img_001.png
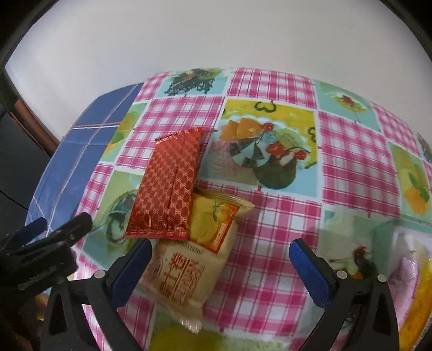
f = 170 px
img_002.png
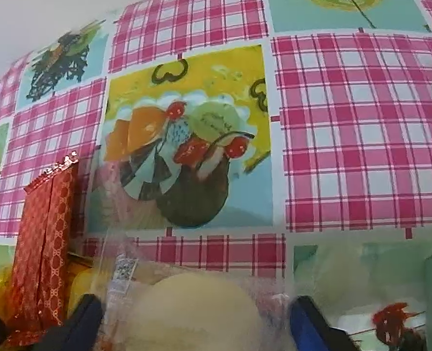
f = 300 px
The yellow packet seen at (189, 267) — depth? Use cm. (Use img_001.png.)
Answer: Estimated at 9.8 centimetres.
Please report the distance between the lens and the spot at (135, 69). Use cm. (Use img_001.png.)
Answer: Its depth is about 26.9 centimetres.
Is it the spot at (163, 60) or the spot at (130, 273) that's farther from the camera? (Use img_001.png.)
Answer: The spot at (163, 60) is further away.
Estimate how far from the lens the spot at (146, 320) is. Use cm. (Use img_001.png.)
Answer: About 10.6 centimetres from the camera.
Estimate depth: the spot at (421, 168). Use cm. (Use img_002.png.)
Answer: Maybe 12.6 centimetres.
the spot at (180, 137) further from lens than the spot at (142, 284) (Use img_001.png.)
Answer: Yes
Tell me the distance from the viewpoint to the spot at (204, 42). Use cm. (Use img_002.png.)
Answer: Roughly 19.3 centimetres.
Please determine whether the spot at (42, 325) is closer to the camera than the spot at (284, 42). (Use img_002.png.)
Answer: Yes
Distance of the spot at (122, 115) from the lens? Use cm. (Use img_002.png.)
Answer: About 19.7 centimetres.
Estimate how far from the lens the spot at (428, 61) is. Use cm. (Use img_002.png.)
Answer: That's 14.3 centimetres.
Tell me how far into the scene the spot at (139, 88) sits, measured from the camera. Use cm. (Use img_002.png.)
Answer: I'd say 19.9 centimetres.
